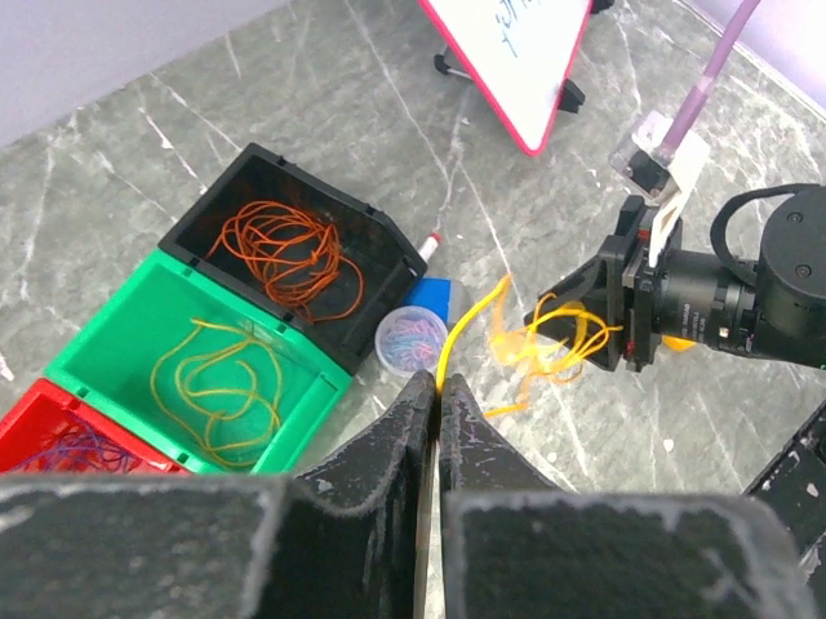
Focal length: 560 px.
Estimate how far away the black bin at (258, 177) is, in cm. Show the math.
True size ≈ 17.9 cm
Edge pixels: (209, 190), (391, 309)
Size in the image = √((391 − 209)² + (309 − 190)²) = 217 px
Depth = focal length × true size ÷ size in the image = 560 × 17.9 ÷ 217 = 46.2 cm
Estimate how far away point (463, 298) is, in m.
0.53
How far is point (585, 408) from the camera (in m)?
0.50
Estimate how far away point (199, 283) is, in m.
0.43
